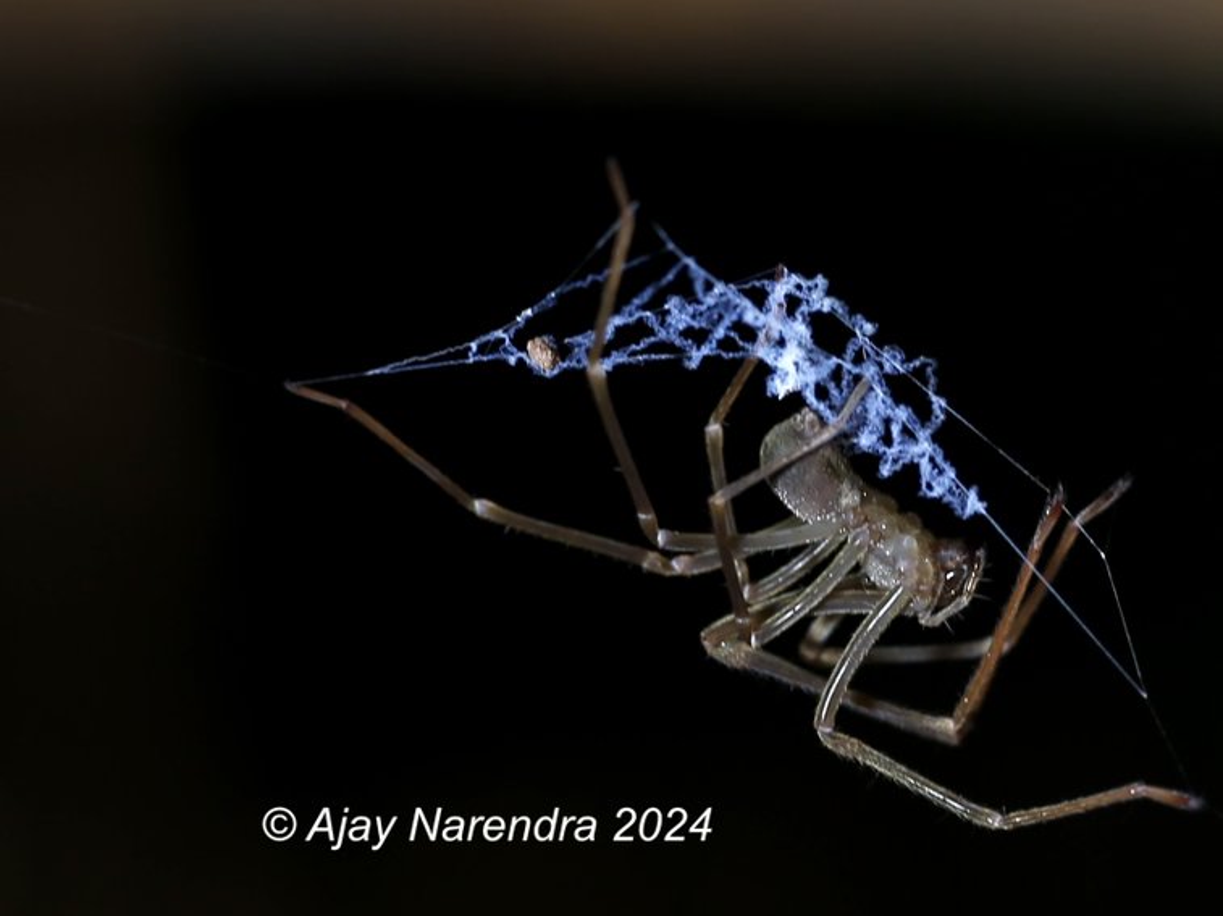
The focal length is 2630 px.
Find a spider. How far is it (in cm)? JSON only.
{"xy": [816, 574], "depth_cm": 7.0}
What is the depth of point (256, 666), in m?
0.080
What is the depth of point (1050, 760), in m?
0.083
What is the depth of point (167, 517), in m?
0.081
